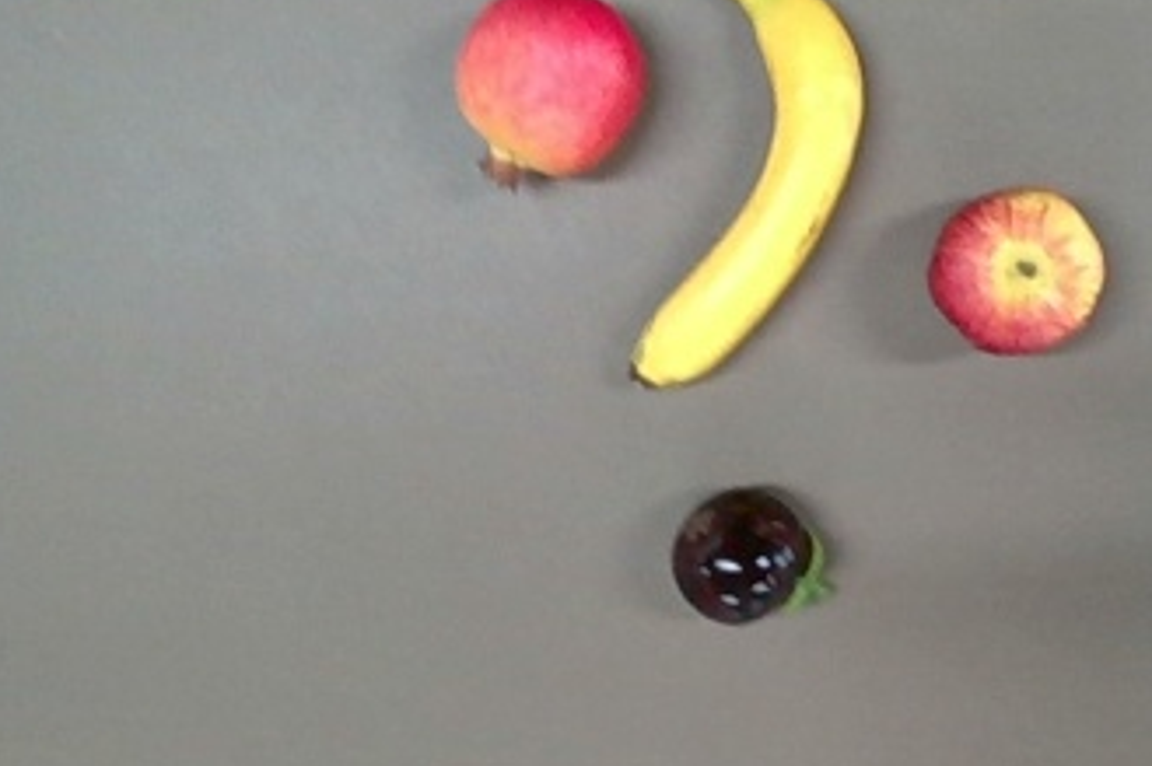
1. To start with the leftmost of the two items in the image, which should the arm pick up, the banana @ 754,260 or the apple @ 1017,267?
The banana
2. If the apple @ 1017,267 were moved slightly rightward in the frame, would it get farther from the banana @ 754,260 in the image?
Yes
